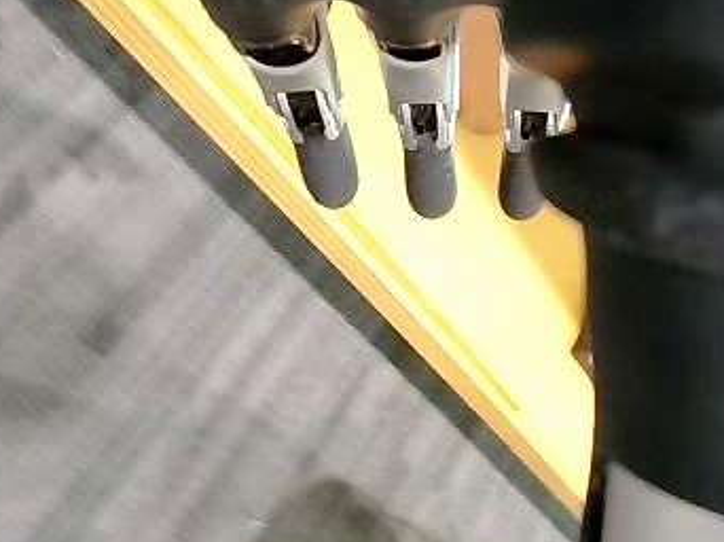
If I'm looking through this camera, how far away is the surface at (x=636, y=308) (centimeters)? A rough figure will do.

6

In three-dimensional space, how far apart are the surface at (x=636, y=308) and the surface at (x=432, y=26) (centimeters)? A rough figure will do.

8

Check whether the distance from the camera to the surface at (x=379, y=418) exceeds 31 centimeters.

yes

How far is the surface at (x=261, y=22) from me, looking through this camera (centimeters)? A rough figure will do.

11

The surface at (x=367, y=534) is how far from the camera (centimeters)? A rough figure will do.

72

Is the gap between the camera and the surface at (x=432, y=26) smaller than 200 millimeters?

yes

